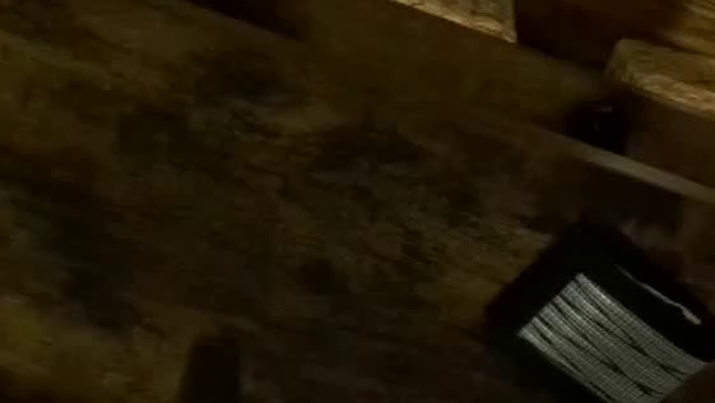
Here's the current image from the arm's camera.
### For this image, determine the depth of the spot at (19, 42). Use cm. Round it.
57 cm.

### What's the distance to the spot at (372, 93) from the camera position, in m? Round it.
0.55 m.

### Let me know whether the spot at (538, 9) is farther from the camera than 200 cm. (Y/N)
N.

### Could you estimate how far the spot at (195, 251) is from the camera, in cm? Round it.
60 cm.

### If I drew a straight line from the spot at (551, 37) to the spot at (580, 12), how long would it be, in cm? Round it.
5 cm.

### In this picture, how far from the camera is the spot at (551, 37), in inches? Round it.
51 in.

